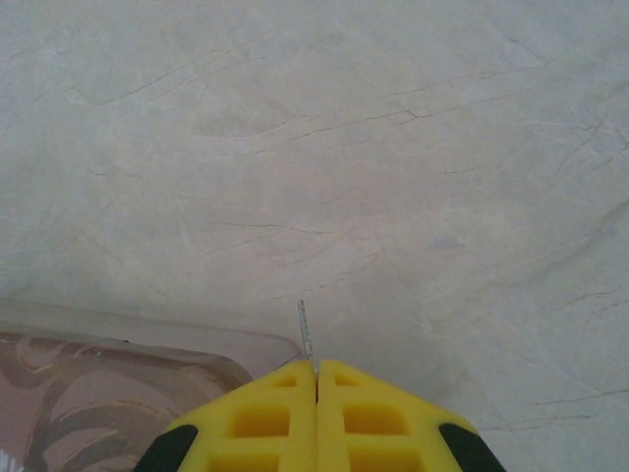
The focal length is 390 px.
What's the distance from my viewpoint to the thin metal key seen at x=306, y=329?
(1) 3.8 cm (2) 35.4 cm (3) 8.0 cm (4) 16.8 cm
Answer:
(4)
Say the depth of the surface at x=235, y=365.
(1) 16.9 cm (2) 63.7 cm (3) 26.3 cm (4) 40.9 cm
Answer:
(1)
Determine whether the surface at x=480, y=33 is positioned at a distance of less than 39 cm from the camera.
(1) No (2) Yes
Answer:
(2)
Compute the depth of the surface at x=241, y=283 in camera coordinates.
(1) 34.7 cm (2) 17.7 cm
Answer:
(2)
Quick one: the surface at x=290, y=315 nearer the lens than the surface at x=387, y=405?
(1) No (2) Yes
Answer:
(1)
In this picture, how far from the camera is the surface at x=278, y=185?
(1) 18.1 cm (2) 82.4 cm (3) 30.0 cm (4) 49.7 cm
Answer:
(1)
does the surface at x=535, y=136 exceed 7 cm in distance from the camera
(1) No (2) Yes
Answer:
(2)
